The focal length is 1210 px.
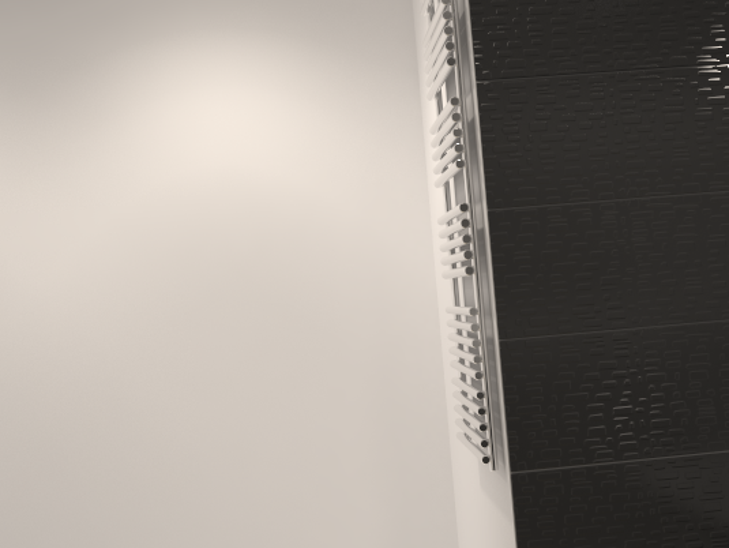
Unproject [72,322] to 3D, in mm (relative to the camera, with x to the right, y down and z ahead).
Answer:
(-882, 144, 3722)

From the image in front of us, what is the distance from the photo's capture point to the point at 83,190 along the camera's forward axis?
3730 millimetres

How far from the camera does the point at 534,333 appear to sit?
8.47 feet

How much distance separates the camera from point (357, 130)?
3768mm

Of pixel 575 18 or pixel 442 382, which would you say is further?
pixel 442 382

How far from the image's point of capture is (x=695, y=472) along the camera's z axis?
259 centimetres

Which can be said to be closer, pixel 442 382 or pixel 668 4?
pixel 668 4

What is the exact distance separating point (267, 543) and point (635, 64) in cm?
192

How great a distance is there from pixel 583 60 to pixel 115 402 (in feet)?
6.14

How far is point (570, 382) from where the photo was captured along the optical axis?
2.58 meters

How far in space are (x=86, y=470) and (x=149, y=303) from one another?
0.53 metres

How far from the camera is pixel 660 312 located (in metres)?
2.59

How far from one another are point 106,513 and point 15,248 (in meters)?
0.84

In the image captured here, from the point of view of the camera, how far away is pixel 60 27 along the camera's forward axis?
374 cm

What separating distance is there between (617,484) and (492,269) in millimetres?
530

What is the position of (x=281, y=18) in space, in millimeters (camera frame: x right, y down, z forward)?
(-260, -801, 3764)

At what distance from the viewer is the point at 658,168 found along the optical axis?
260 cm

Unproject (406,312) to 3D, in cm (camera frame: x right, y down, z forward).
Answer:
(13, 12, 376)

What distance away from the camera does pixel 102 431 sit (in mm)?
3718

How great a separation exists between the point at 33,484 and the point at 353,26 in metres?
1.70

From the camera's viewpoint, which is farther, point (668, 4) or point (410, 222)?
point (410, 222)
